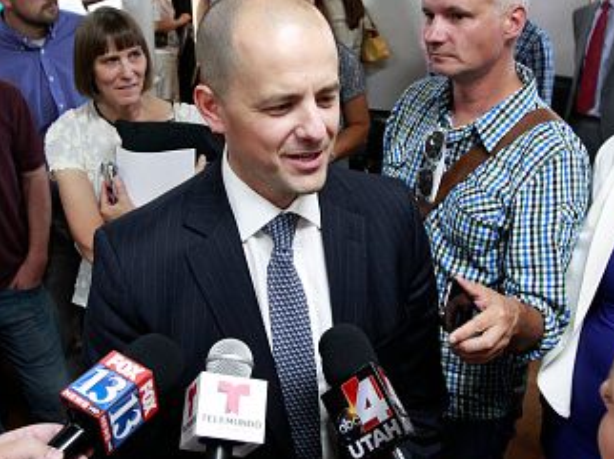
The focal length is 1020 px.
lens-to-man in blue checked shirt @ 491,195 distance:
1.43 m.
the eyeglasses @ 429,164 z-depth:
1.57 m.
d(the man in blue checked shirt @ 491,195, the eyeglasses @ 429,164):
0.16 m.
